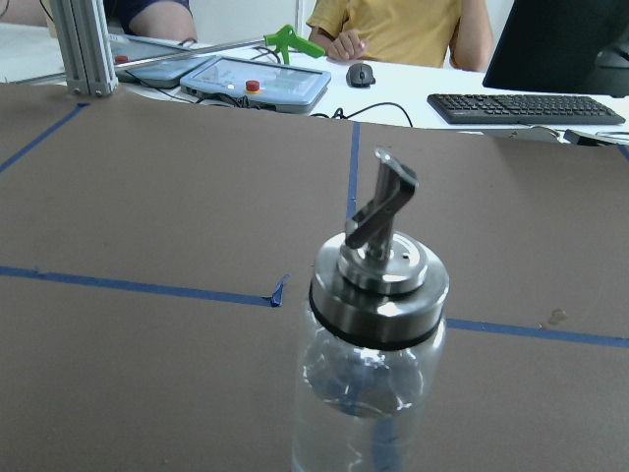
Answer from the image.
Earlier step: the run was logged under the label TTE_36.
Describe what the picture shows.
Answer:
A clear glass bottle with a metal pouring spout stands on a brown surface with blue tape lines, while people sit behind it at a white desk with a keyboard, a mouse and other equipment.
How far off is the surface at (337, 359) from whoever took this picture (cm)? Answer in a sentence.
Answer:
The depth is 16.9 centimeters.
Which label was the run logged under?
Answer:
The run was logged under the label TTE_36.
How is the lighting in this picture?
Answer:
Fairly even indoor light, slightly dim
Quick one: the surface at (576, 333) or the bottle seen at (378, 333), which is farther out from the camera? Answer in a sentence.
Answer:
The surface at (576, 333) sits farther back.
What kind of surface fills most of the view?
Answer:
It is a flat brown surface marked with strips of blue tape.
is the surface at (552, 157) nearer to camera compared to the surface at (602, 106)
Answer:
Yes.
